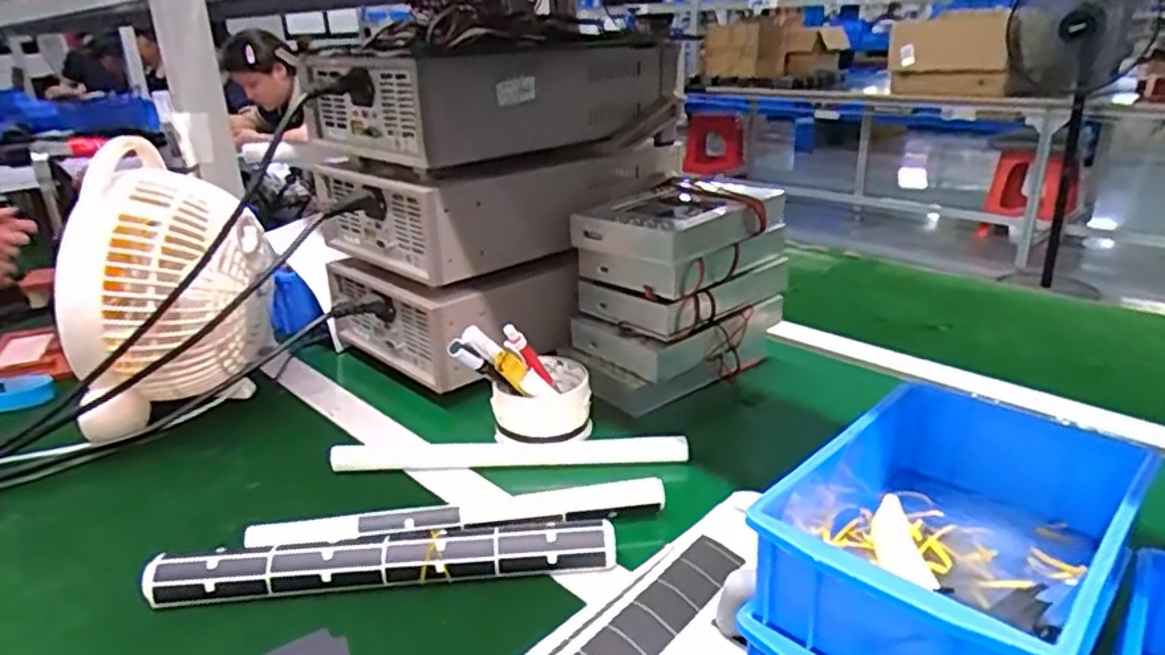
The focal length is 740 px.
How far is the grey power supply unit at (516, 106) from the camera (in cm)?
78.4
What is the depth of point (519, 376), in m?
0.608
